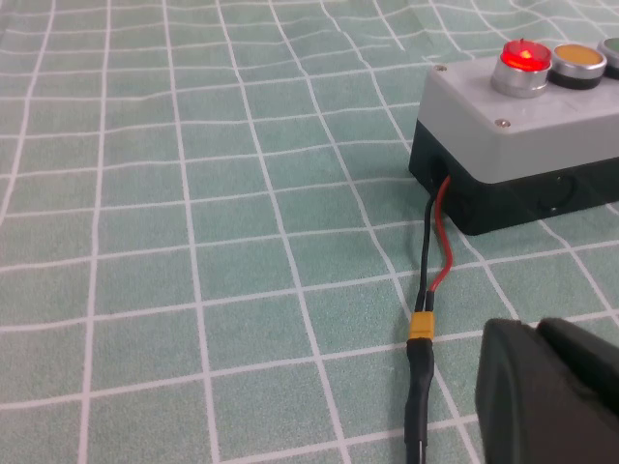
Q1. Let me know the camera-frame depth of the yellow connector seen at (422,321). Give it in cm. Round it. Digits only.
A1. 26

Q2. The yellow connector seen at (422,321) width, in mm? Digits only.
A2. 10

